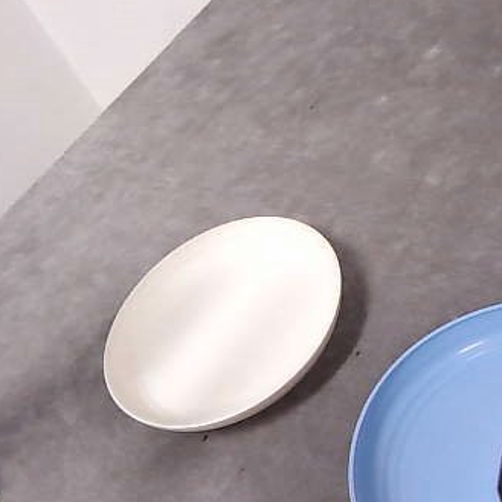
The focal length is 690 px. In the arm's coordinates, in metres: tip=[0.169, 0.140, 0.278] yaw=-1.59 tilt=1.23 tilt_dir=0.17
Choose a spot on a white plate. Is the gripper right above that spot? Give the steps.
White plate: at (223, 324)
Spot straight below the gripper: below the picture
Offset right in the picture ~ -0.144 m
Offset up in the picture ~ 0.314 m
Picture right, in the arm's axes = (cos(yaw), sin(yaw)) = (cos(-1.59), sin(-1.59)) = (-0.019, -1.000)
Picture up, in the arm's axes = (-sin(yaw), cos(yaw)) = (1.000, -0.019)
Move = offset right * picture right + offset up * picture up = -0.144 * (-0.019, -1.000) + 0.314 * (1.000, -0.019) = (0.317, 0.138) m
Goal = tip + move = (0.169, 0.140) + (0.317, 0.138) = (0.486, 0.278) m
Distance to move = sqrt(0.317**2 + 0.138**2) = 0.346 m
Lined up (within 0.02 m)? 0.346 >= 0.02, so no
